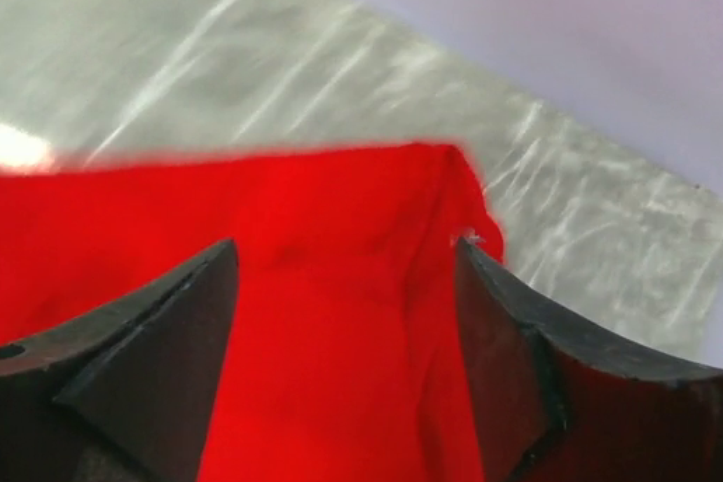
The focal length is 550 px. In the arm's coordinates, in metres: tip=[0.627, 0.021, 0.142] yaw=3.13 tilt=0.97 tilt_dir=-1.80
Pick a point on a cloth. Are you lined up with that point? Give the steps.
Cloth: pixel (343, 426)
Spot straight below the gripper: (280, 239)
Gap right in the picture ≈ 0.031 m
Gap up in the picture ≈ -0.090 m
Picture right, in the arm's axes = (cos(yaw), sin(yaw)) = (cos(3.13), sin(3.13)) = (-1.000, 0.012)
Picture up, in the arm's axes = (-sin(yaw), cos(yaw)) = (-0.012, -1.000)
Move = gap right · picture right + gap up · picture up = 0.031 · (-1.000, 0.012) + (-0.090) · (-0.012, -1.000) = (-0.030, 0.090) m
Goal = tip + move = (0.627, 0.021) + (-0.030, 0.090) = (0.597, 0.111) m
Distance to move = √((-0.030)² + 0.090²) = 0.095 m
Lined up (within 0.02 m)? 0.095 ≥ 0.02, so no
